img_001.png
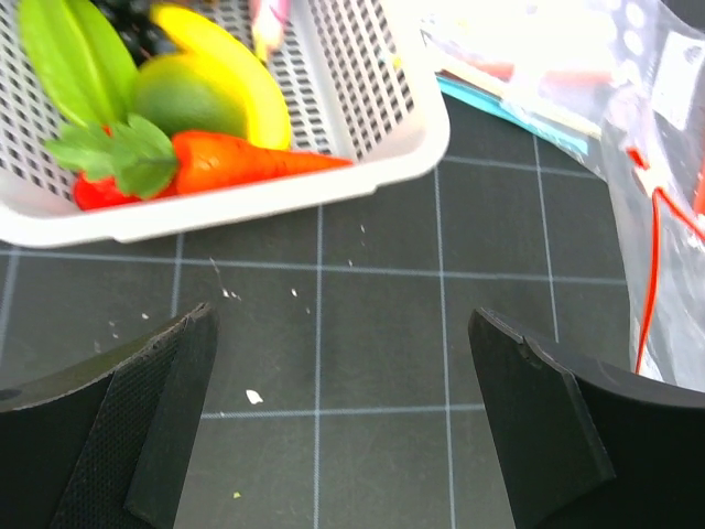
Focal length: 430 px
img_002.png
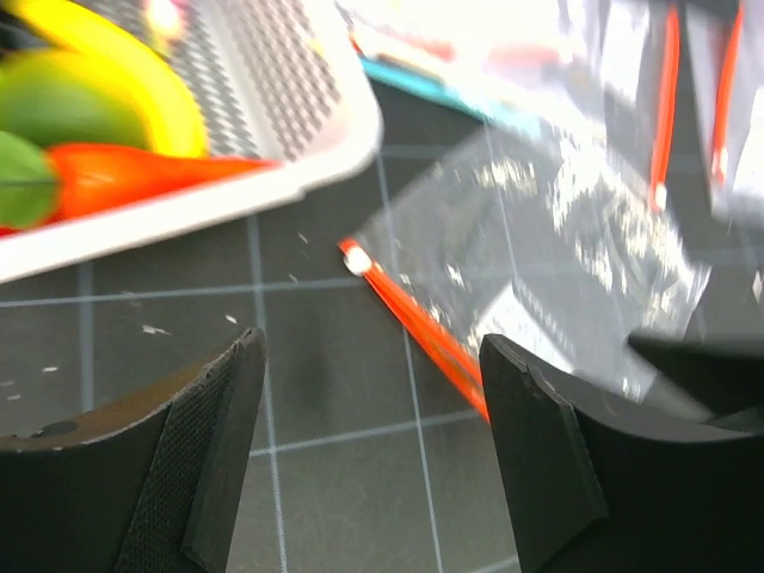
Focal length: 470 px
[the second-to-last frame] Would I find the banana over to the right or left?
left
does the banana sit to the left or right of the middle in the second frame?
left
